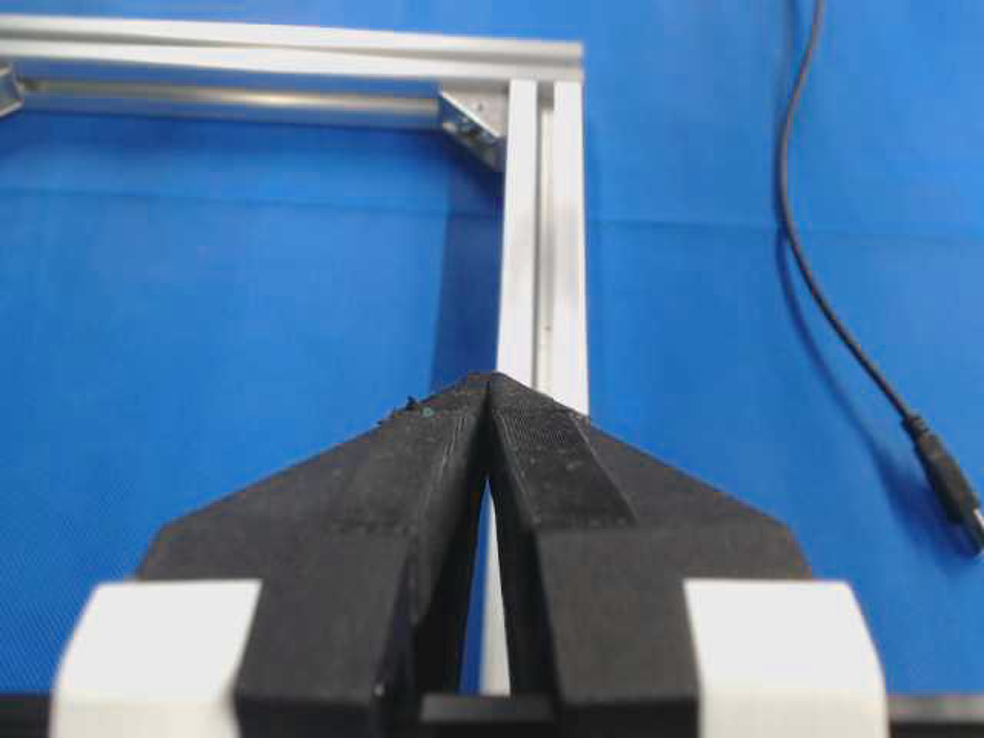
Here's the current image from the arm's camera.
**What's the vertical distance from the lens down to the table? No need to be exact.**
Approximately 11 inches.

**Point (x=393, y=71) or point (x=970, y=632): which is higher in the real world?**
Point (x=393, y=71).

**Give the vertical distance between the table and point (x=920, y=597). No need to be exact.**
Approximately 0 inches.

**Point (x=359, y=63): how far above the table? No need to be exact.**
Approximately 1 inch.

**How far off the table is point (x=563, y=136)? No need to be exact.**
Approximately 1 inch.

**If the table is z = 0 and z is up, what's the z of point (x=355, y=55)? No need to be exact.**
Approximately 1 inch.

